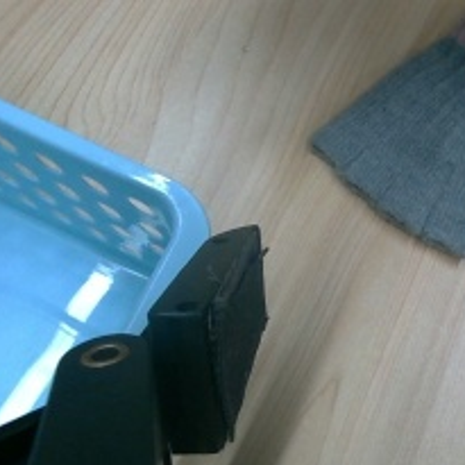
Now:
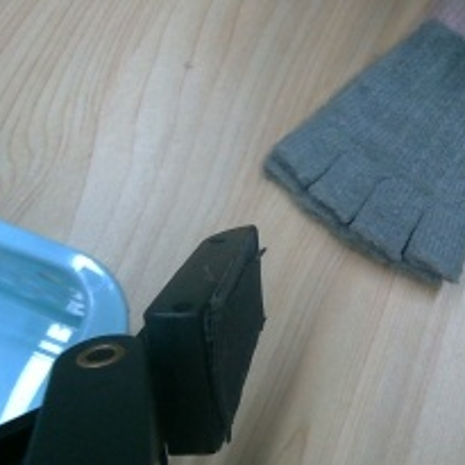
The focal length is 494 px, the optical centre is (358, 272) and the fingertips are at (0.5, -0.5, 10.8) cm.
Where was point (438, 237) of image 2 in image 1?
[455, 220]
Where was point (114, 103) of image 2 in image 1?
[178, 78]
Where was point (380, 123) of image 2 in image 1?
[405, 119]
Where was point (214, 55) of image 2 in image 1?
[268, 42]
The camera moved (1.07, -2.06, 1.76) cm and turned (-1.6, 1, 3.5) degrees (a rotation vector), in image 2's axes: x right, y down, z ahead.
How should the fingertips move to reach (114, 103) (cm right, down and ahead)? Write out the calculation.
Same point in image 1: (178, 78)
Lens distortion: small
Without the rotation = (178, 78) rotated by (1.6, -1, -3.5) degrees = (154, 72)
Disparity in x = 154 - 114 = 40 px
Pixels from centre = 154 - 358 = -204 px
Depth = (focal length * move right - pixels from centre * move ahead) / disparity = (494 * 1.07 - (-204) * 1.76) / 40 = (528.58 - (-359.04)) / 40 = 887.62 / 40 = 22.2 cm
Right of the camera: about -11.1 cm
Down from the camera: about -7.7 cm
Offset = (right, down, depth) - fingertips = (-11.1, -7.7, 22.2) - (0.5, -0.5, 10.8) = (-11.6, -7.2, 11.4) cm
Would the fingertips close on that exact spot? no
